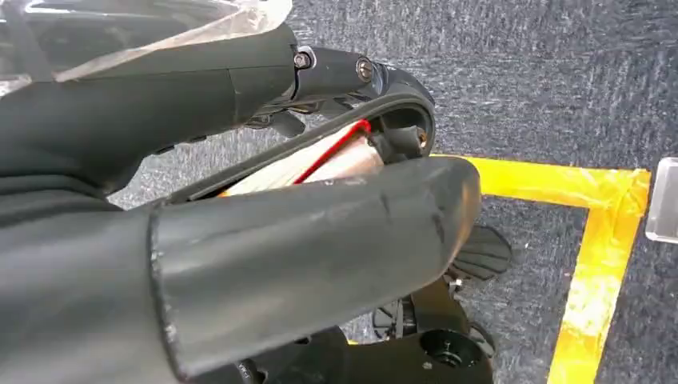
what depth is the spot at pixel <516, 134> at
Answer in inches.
21.3 in
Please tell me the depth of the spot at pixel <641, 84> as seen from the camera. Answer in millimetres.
471 mm
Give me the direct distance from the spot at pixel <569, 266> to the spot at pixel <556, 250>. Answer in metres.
0.032 m
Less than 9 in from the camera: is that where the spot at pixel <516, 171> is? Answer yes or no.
no
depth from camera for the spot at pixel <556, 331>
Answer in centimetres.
55.7 cm
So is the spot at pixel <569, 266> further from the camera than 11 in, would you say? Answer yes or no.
yes
